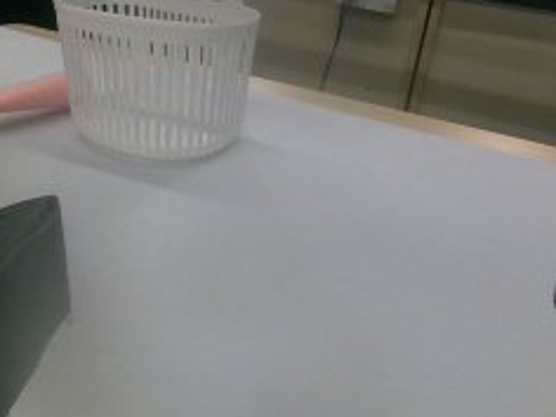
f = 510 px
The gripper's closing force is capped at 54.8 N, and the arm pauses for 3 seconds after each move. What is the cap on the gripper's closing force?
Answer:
The gripper's closing force is capped at 54.8 N.
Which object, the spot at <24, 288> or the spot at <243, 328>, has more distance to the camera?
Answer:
I think the spot at <243, 328>.
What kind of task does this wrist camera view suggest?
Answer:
Tabletop object handling, exact task unclear
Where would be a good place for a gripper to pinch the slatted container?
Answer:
By its upper rim
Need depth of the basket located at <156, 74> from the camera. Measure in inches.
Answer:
11.9 inches or so.
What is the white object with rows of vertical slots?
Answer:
A plastic basket
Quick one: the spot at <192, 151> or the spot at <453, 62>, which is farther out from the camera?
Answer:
That's the spot at <453, 62>.
